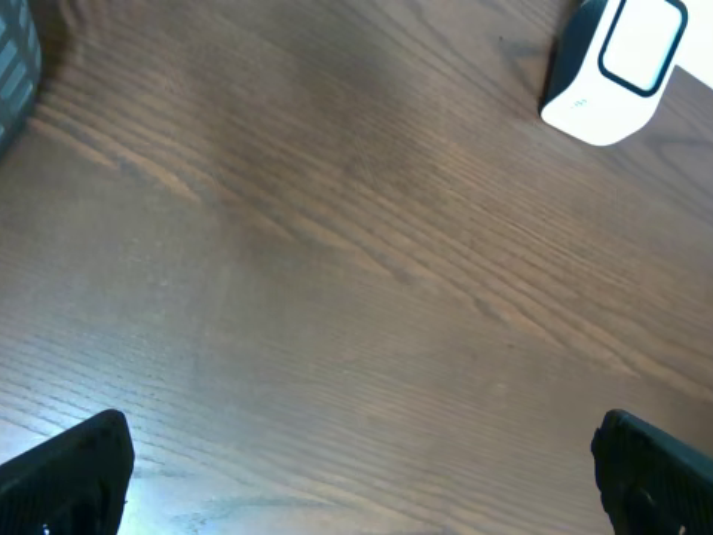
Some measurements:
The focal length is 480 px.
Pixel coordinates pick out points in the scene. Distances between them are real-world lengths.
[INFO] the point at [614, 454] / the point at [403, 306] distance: 315 mm.
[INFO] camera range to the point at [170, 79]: 358 mm.
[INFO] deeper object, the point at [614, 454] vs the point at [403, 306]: The point at [403, 306].
